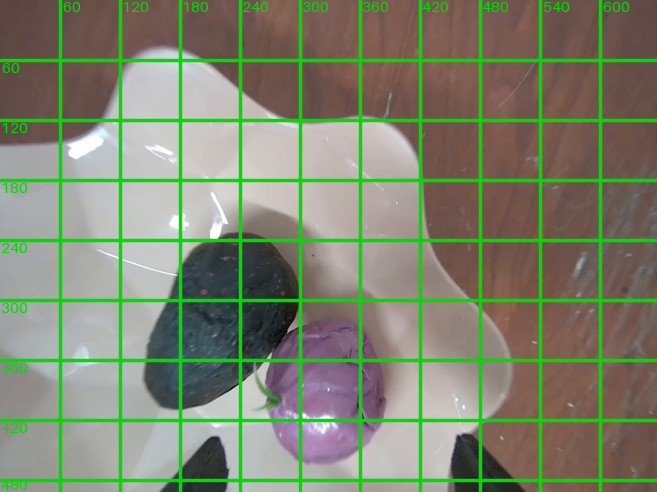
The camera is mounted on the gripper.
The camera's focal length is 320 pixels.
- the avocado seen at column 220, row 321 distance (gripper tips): 3 inches.
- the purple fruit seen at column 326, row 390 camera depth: 5 inches.
